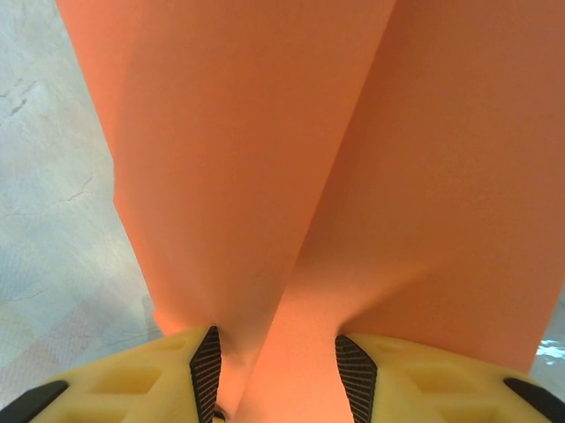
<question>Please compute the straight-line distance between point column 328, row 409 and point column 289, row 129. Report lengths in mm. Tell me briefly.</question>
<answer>The estimated distance from point column 289, row 129 to point column 328, row 409 is 85 mm.</answer>
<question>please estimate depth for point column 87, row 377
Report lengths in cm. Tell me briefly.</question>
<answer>The z-distance from the camera to point column 87, row 377 is 6.5 cm.</answer>
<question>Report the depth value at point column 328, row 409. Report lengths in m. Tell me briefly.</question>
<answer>In camera coordinates, point column 328, row 409 has a depth of 0.103 m.</answer>
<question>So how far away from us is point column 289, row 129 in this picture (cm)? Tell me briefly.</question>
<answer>In camera coordinates, point column 289, row 129 has a depth of 6.3 cm.</answer>
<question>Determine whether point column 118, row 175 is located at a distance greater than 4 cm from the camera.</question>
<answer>Yes.</answer>
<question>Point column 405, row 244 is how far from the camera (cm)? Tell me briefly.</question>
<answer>From where the picture was taken, point column 405, row 244 is about 6.7 cm away.</answer>
